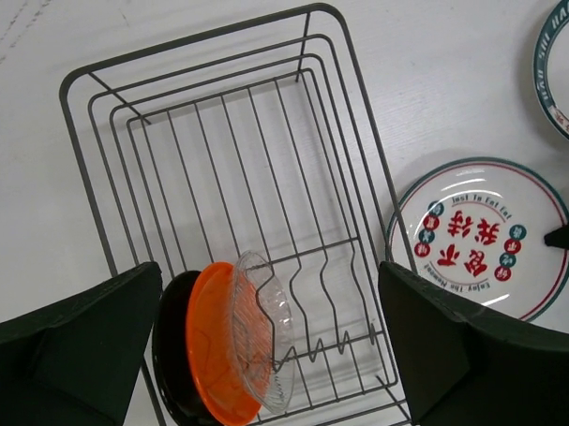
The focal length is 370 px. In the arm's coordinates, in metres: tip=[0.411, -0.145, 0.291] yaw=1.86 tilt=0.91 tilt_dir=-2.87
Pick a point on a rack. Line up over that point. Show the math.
Rack: pixel (227, 154)
Going straight down, the gripper lands at: (271, 249)
Offset right in the image ≈ -0.049 m
Offset up in the image ≈ 0.108 m
Image right, in the arm's axes = (cos(yaw), sin(yaw)) = (cos(1.86), sin(1.86)) = (-0.285, 0.958)
Image up, in the arm's axes = (-sin(yaw), cos(yaw)) = (-0.958, -0.285)
Move = offset right × image right + offset up × image up = -0.049 × (-0.285, 0.958) + 0.108 × (-0.958, -0.285) = (-0.089, -0.078) m
Goal = tip + move = (0.411, -0.145) + (-0.089, -0.078) = (0.322, -0.223) m
Length of the move = √((-0.089)² + (-0.078)²) = 0.118 m
Lined up before the move (within 0.02 m)? 0.118 ≥ 0.02, so no
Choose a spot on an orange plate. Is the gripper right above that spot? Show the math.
Orange plate: pixel (227, 400)
Going straight down, the gripper lands at: (271, 249)
Offset right in the image ≈ -0.038 m
Offset up in the image ≈ -0.124 m
Image right, in the arm's axes = (cos(yaw), sin(yaw)) = (cos(1.86), sin(1.86)) = (-0.285, 0.958)
Image up, in the arm's axes = (-sin(yaw), cos(yaw)) = (-0.958, -0.285)
Move = offset right × image right + offset up × image up = -0.038 × (-0.285, 0.958) + (-0.124) × (-0.958, -0.285) = (0.130, -0.001) m
Goal = tip + move = (0.411, -0.145) + (0.130, -0.001) = (0.541, -0.146) m
Length of the move = √(0.130² + (-0.001)²) = 0.130 m
Lined up (within 0.02 m)? 0.130 ≥ 0.02, so no
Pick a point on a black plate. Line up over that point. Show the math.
Black plate: pixel (181, 398)
Going straight down, the gripper lands at: (271, 249)
Offset right in the image ≈ -0.072 m
Offset up in the image ≈ -0.115 m
Image right, in the arm's axes = (cos(yaw), sin(yaw)) = (cos(1.86), sin(1.86)) = (-0.285, 0.958)
Image up, in the arm's axes = (-sin(yaw), cos(yaw)) = (-0.958, -0.285)
Move = offset right × image right + offset up × image up = -0.072 × (-0.285, 0.958) + (-0.115) × (-0.958, -0.285) = (0.131, -0.036) m
Goal = tip + move = (0.411, -0.145) + (0.131, -0.036) = (0.542, -0.181) m
Length of the move = √(0.131² + (-0.036)²) = 0.136 m
Lined up before the move (within 0.02 m)? 0.136 ≥ 0.02, so no
